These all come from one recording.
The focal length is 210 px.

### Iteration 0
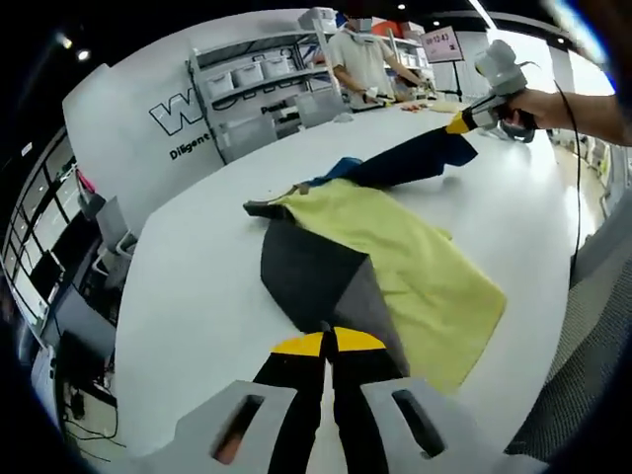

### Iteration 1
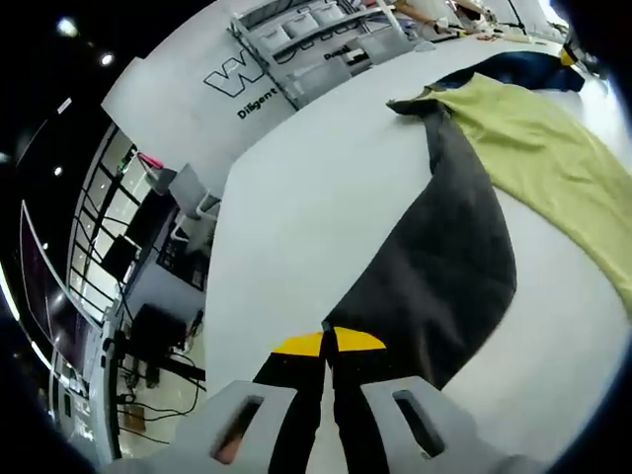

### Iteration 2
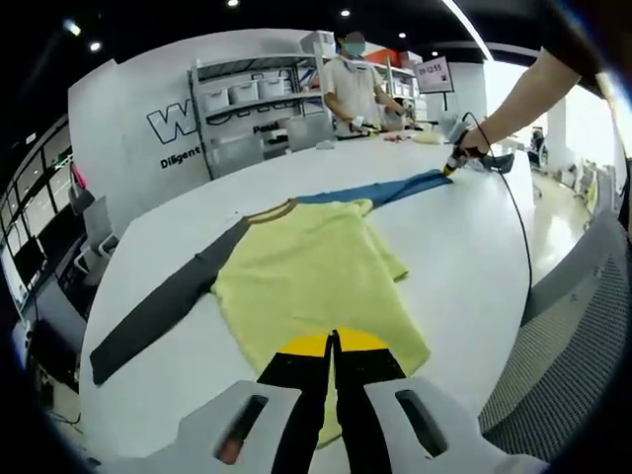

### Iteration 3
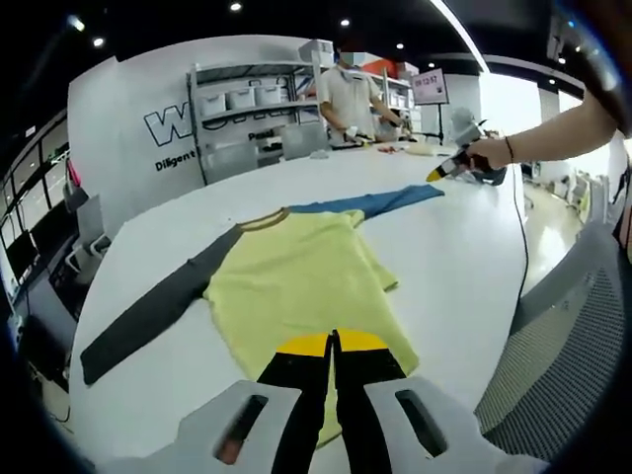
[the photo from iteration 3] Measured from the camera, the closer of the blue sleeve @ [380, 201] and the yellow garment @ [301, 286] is the yellow garment.
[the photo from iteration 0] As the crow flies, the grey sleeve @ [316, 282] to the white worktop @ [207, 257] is 24 centimetres.
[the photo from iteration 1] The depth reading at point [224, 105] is 187 centimetres.
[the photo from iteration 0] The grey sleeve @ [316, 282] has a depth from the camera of 22 centimetres.
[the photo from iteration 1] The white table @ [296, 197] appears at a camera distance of 30 centimetres.
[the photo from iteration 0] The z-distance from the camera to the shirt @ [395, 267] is 22 centimetres.
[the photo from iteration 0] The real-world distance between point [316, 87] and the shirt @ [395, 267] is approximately 320 centimetres.
